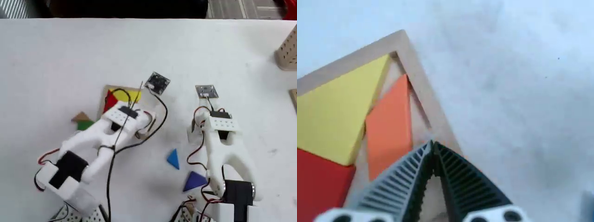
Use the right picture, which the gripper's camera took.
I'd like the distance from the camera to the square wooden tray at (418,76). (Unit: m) 0.13 metres
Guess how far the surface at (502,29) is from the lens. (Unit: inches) 5 inches
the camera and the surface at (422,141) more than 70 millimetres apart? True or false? True
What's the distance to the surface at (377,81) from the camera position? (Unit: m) 0.13 metres
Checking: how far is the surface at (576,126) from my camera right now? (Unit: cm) 12 centimetres
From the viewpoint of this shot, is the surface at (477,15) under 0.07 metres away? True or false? False
